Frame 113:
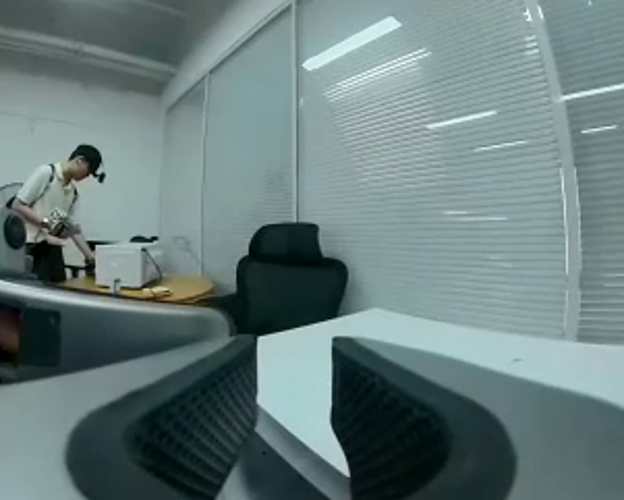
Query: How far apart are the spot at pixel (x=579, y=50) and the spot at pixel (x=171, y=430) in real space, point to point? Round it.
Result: about 105cm
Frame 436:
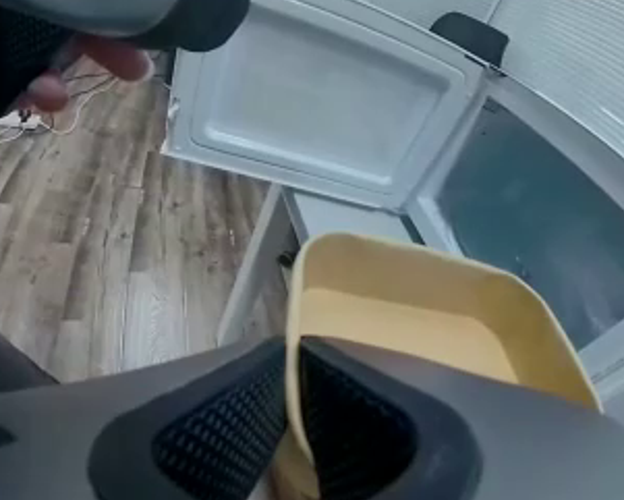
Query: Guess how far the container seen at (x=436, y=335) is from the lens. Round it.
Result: about 17cm
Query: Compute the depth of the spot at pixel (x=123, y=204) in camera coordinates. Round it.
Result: about 113cm
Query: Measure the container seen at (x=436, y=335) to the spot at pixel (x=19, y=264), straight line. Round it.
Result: about 121cm
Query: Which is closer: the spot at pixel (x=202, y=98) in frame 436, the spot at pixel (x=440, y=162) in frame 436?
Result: the spot at pixel (x=202, y=98) in frame 436
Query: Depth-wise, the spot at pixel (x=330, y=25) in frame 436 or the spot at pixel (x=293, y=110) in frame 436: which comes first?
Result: the spot at pixel (x=330, y=25) in frame 436
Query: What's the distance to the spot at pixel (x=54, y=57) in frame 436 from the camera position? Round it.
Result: about 6cm
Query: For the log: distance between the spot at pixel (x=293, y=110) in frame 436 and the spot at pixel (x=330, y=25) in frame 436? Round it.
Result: about 11cm
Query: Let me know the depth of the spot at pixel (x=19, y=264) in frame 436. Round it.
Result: about 82cm
